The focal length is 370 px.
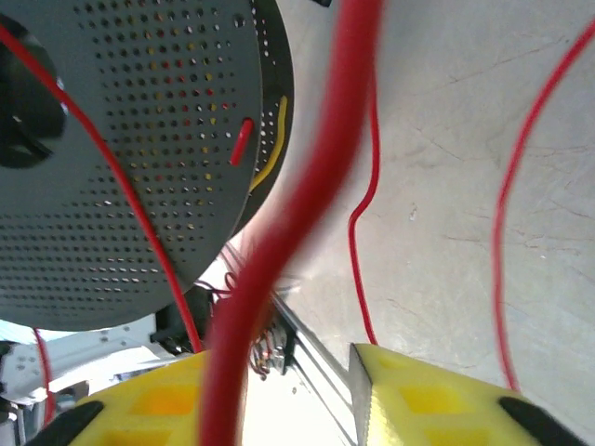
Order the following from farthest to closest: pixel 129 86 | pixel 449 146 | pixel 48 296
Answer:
1. pixel 449 146
2. pixel 48 296
3. pixel 129 86

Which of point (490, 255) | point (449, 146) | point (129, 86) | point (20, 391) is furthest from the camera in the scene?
point (20, 391)

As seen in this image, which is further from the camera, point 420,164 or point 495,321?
point 420,164

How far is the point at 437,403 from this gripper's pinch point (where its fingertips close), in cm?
3.5

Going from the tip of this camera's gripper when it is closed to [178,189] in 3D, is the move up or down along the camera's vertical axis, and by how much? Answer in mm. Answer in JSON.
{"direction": "up", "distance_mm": 48}

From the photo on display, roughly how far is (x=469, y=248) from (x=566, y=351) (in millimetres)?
71

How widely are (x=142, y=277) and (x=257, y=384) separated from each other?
495 mm

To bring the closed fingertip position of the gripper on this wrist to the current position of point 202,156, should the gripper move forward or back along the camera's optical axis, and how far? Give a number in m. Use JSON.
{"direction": "forward", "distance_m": 0.032}

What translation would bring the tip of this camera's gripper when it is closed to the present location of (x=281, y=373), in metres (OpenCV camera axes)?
(-0.018, 0.167, 0.398)

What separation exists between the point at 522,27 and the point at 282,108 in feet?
0.448

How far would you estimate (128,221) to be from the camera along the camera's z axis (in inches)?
5.38

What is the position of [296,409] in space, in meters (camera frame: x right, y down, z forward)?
(0.004, 0.230, 0.451)

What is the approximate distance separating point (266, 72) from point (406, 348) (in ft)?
0.714

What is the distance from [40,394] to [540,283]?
21.19 inches

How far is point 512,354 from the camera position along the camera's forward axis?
7.74 inches

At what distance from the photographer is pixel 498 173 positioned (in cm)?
20.3

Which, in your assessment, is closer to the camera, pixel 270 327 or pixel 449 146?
pixel 449 146

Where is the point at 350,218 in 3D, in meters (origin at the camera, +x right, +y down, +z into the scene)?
(0.053, -0.005, 0.336)

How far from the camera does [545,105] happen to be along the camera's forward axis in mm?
180

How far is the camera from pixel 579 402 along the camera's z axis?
0.168m

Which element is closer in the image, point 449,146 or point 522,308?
point 522,308

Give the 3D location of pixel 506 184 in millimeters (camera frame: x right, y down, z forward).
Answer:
(117, -22, 199)

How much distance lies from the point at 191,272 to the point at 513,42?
20.3 cm

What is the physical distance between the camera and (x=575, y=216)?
0.552ft

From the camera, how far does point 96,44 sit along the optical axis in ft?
0.383

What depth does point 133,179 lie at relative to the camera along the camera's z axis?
5.15 inches

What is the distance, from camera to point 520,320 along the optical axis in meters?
0.193
